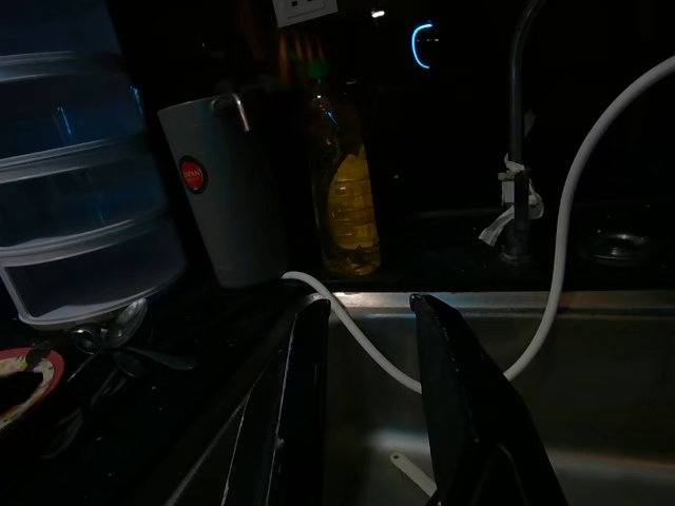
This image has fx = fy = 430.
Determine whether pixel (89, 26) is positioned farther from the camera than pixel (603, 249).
yep
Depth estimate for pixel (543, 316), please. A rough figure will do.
42 cm
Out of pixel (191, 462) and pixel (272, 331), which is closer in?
pixel (191, 462)
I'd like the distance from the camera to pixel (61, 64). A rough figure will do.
45 cm
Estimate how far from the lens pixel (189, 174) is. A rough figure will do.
49 cm
